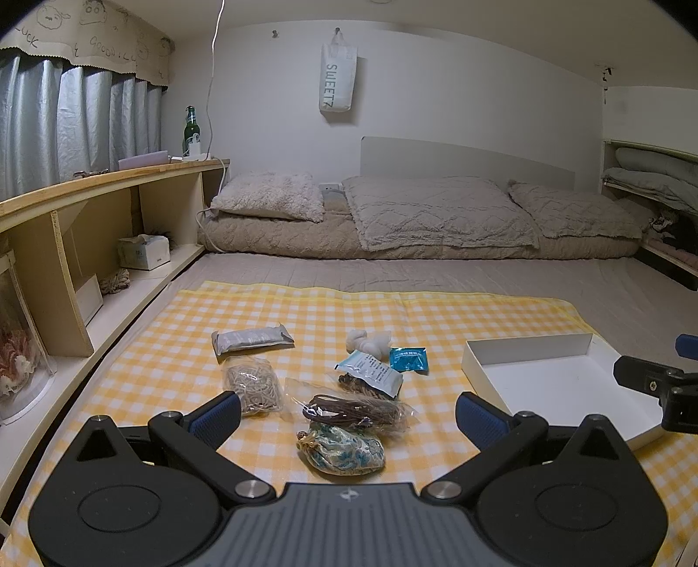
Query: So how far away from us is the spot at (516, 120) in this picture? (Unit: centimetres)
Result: About 120.6 centimetres from the camera.
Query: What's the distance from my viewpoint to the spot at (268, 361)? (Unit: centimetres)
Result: 52.4 centimetres.
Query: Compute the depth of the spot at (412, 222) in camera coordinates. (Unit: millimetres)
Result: Around 1054 millimetres.
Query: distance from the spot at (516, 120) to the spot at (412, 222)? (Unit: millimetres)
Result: About 883 millimetres, straight-line.
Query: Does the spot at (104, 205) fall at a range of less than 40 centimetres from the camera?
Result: no
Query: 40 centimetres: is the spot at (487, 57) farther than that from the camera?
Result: yes
